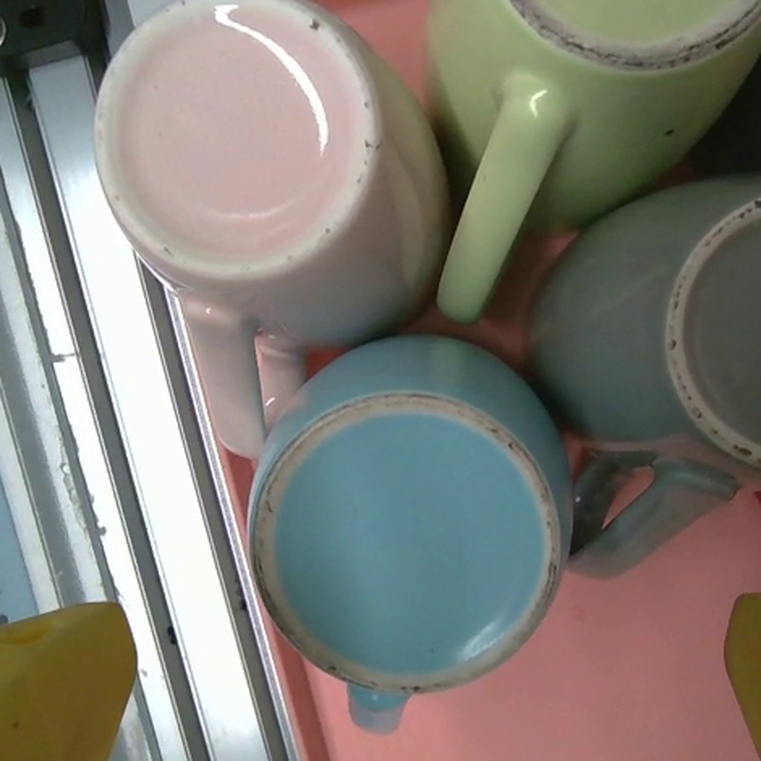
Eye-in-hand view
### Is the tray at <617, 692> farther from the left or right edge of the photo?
left

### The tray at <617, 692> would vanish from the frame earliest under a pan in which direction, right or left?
left

